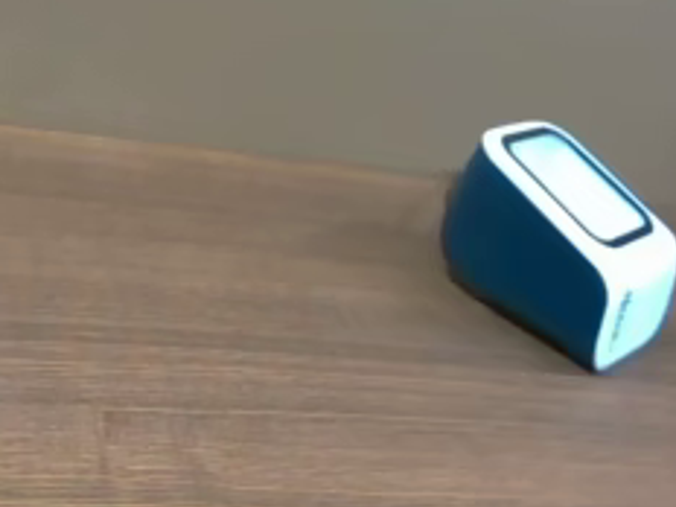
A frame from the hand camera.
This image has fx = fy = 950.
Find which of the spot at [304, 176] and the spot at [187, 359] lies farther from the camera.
the spot at [304, 176]
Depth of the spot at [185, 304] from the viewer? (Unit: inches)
~18.3 inches
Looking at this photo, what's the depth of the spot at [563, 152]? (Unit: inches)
~22.1 inches
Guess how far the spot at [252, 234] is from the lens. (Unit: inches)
~21.7 inches
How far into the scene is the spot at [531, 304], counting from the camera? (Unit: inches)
~21.0 inches
